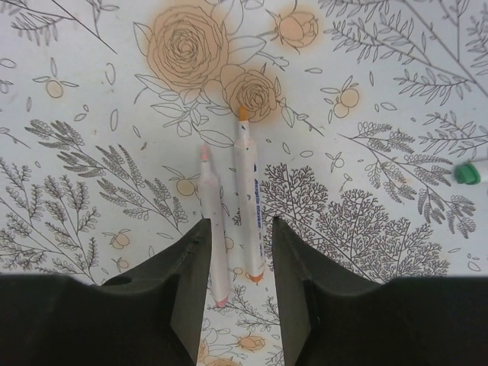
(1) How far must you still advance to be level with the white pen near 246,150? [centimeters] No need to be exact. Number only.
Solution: 4
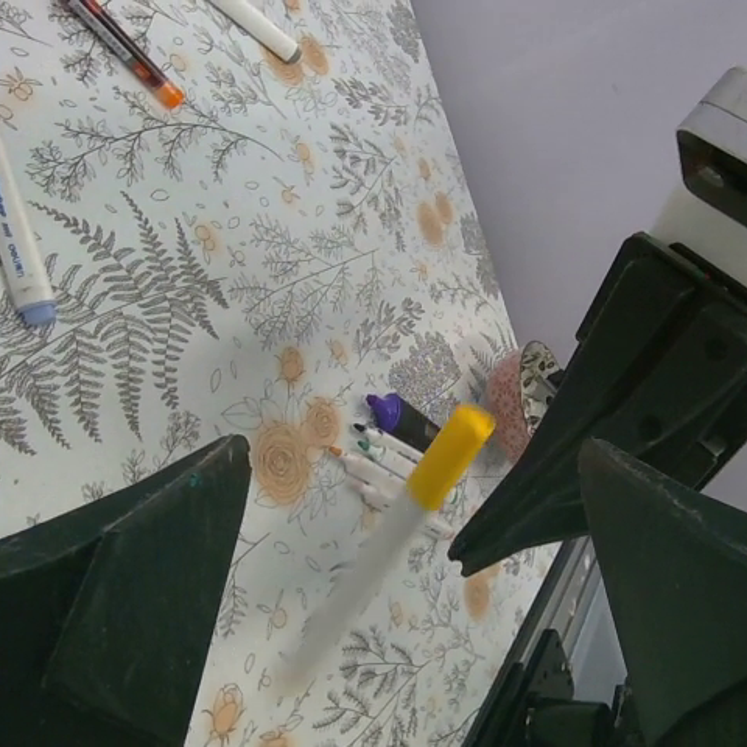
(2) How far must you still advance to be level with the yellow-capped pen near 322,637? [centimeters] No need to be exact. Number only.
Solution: 2
